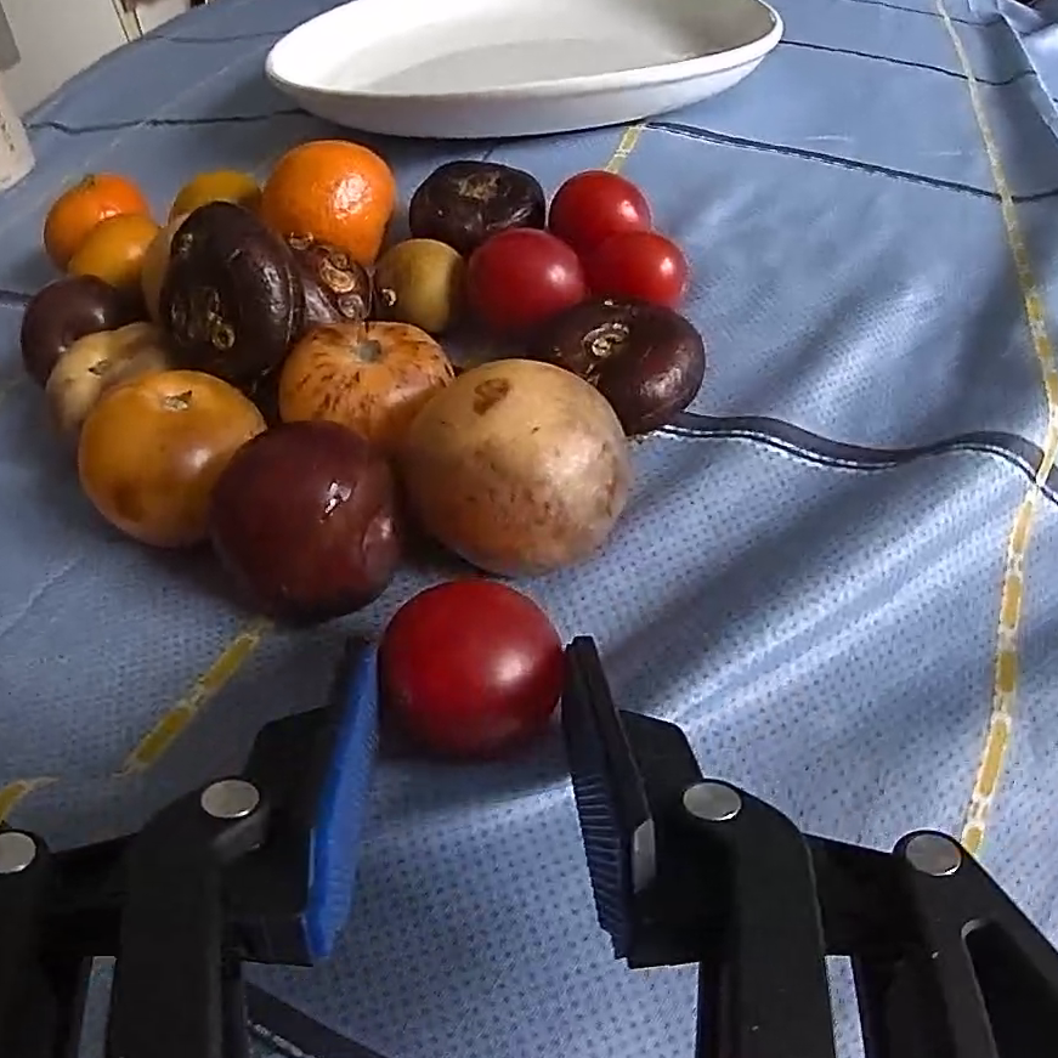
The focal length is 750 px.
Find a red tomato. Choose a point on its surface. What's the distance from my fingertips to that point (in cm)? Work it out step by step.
Where the fingertips would meet: at (480, 677), depth ~ 12.9 cm
Red tomato: at (469, 680), depth ~ 11.3 cm
Forward = object depth - fingertip depth = 11.3 - 12.9 = -1.6 cm
Right of the fingertips ~ -0.2 cm
Down from the fingertips ~ -0.4 cm
Straight-line distance = sqrt(forward**2 + right**2 + down**2) = sqrt((-1.6)**2 + (-0.2)**2 + (-0.4)**2) = 1.7 cm
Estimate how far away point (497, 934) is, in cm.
10.3
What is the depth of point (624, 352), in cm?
17.2
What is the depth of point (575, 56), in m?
0.354
